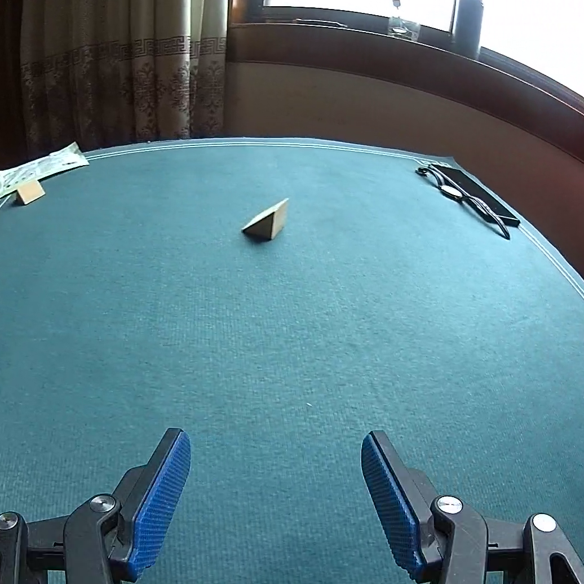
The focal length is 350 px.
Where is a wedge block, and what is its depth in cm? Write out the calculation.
Position in the image: (269, 222)
Edge pixels: (250, 239), (287, 208)
Span in the image = sqrt((287 - 250)^2 + (239 - 208)^2) = 48 px
True span: about 4.0 cm
Distance = focal length * true span / span in the image = 350 * 4.0 / 48 = 29.2 cm
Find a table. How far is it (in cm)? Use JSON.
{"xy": [274, 358], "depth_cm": 19.8}
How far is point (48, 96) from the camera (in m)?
0.607
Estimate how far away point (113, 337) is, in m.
0.196
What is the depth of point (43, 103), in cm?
62.2
